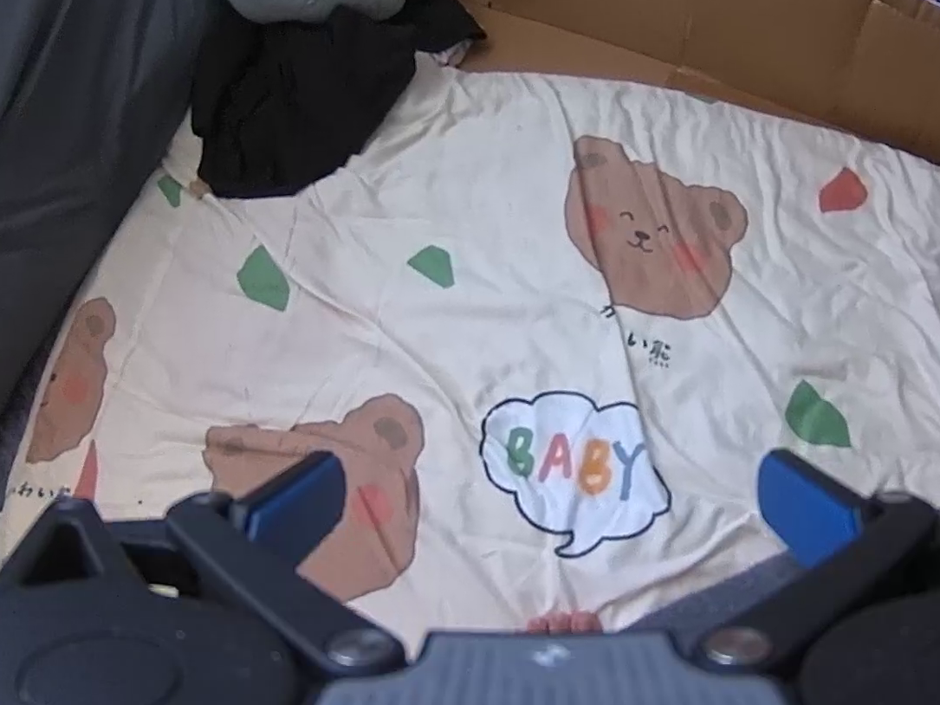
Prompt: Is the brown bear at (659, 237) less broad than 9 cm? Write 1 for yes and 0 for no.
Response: 0

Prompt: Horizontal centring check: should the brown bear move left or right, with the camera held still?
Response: Left.

